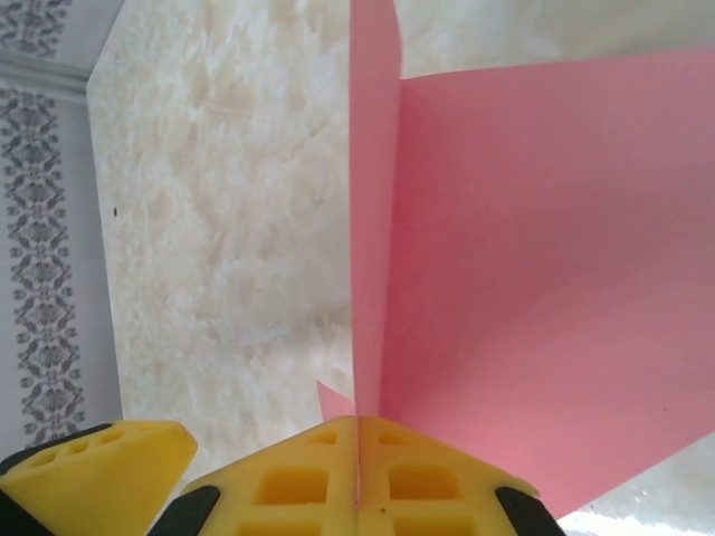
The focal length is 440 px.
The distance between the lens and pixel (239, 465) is 70 millimetres.
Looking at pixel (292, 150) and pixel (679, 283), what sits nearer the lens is pixel (679, 283).
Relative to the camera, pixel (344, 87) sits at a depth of 256 millimetres.
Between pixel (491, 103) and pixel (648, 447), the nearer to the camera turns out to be pixel (648, 447).
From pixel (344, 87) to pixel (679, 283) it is 195 millimetres.
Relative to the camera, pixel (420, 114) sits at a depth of 210 millimetres.
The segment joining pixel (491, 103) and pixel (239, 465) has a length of 175 millimetres.
